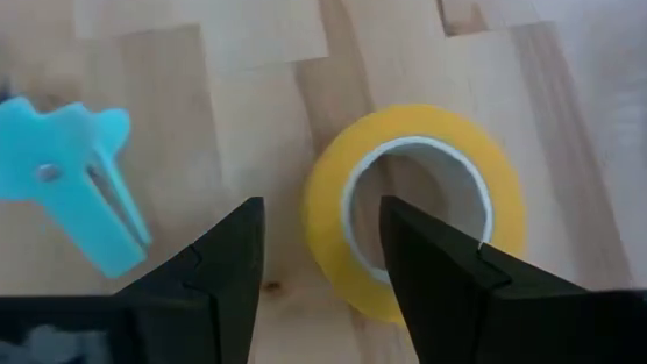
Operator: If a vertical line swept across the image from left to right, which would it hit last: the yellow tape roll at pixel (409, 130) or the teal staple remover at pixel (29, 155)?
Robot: The yellow tape roll.
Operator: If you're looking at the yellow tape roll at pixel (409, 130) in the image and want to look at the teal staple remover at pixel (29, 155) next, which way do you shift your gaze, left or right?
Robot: Left.
